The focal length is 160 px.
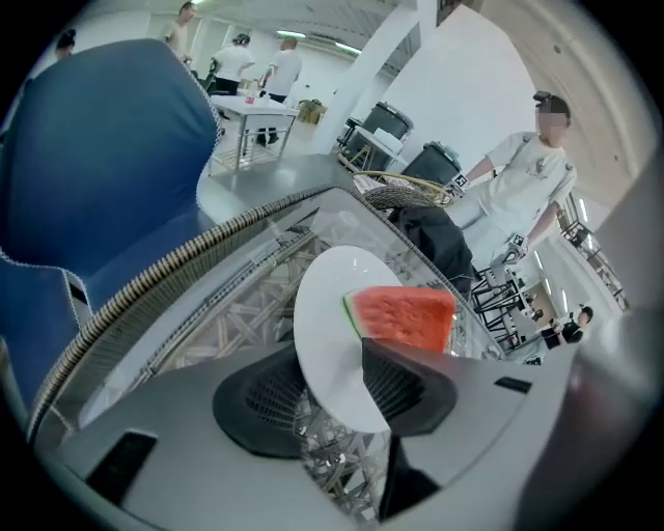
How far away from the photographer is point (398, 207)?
0.50 metres

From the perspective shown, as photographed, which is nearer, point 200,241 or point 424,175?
point 200,241

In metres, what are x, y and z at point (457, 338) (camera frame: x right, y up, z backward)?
(0.211, -0.133, -0.215)

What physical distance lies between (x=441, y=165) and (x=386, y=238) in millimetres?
2141

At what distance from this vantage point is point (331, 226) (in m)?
0.21

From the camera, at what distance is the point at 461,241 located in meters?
0.49

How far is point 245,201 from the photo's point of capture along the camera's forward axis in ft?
3.32

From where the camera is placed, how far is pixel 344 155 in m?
2.01

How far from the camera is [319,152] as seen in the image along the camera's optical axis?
194.5 cm

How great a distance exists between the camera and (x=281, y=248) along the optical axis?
0.16m

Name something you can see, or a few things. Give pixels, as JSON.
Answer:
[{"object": "red watermelon slice", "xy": [399, 315]}, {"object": "white plate", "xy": [326, 333]}]

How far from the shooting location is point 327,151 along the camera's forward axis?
1995mm

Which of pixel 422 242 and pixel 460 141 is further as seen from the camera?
pixel 460 141

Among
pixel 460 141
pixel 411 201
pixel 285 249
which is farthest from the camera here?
pixel 460 141

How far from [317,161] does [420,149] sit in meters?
1.61

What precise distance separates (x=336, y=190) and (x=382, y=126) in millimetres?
2175

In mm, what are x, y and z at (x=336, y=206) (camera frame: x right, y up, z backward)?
(3, 84, -230)

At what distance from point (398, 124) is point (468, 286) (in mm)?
2093
